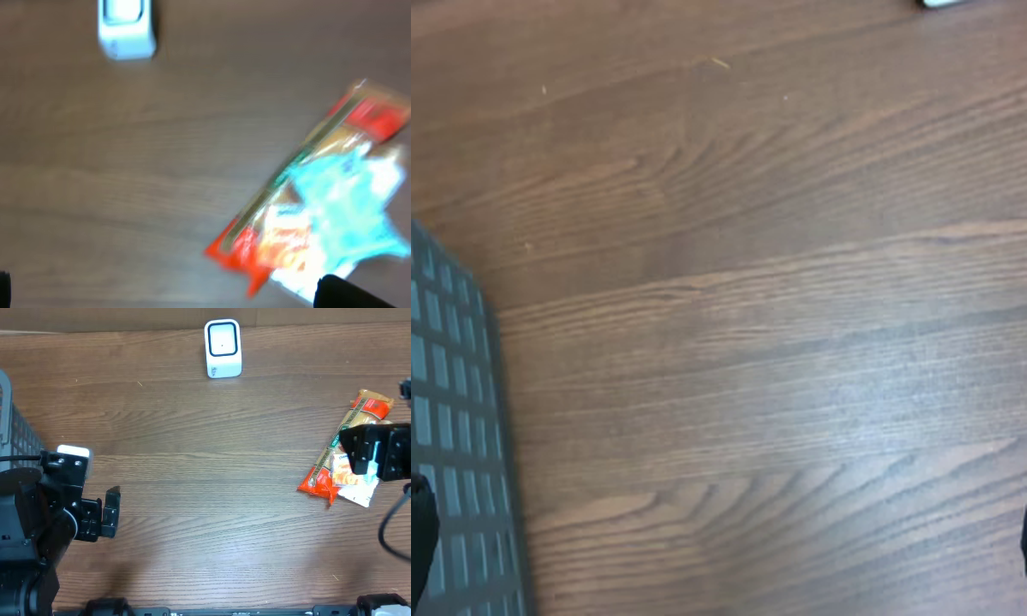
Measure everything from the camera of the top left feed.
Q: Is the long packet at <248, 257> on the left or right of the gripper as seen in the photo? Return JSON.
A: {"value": "right"}
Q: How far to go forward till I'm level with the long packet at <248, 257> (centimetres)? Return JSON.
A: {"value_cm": 23.7}
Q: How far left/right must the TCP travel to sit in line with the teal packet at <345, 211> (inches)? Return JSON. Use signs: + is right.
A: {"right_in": 8.1}
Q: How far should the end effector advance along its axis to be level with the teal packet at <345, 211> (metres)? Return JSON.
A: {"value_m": 0.234}
